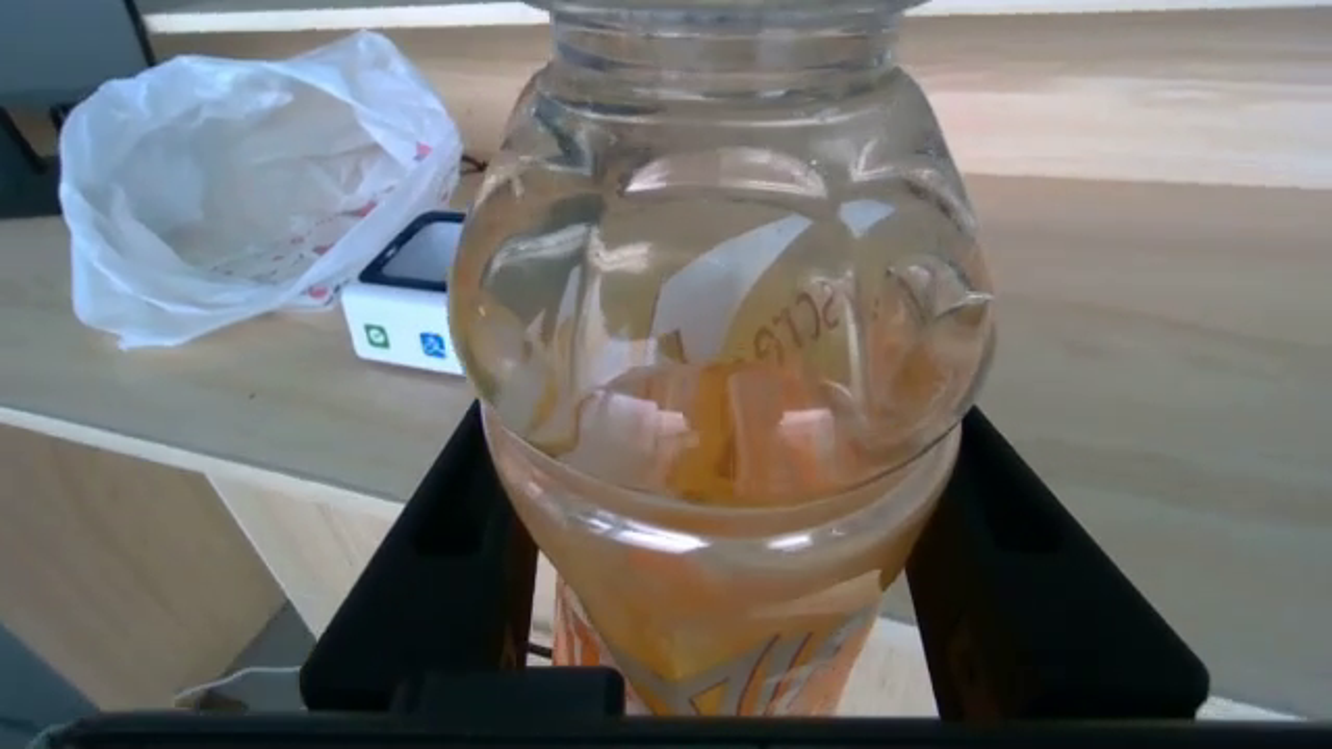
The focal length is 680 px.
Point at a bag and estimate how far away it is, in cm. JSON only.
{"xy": [252, 167], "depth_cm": 70.2}
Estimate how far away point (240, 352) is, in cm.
51.2
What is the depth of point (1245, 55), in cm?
52.7
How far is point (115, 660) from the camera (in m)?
1.232
